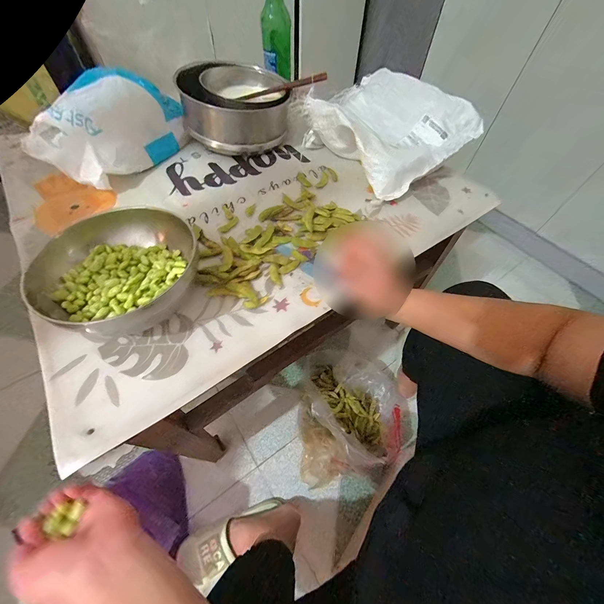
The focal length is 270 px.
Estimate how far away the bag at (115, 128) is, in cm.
52.0
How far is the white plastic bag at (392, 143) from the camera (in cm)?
55.5
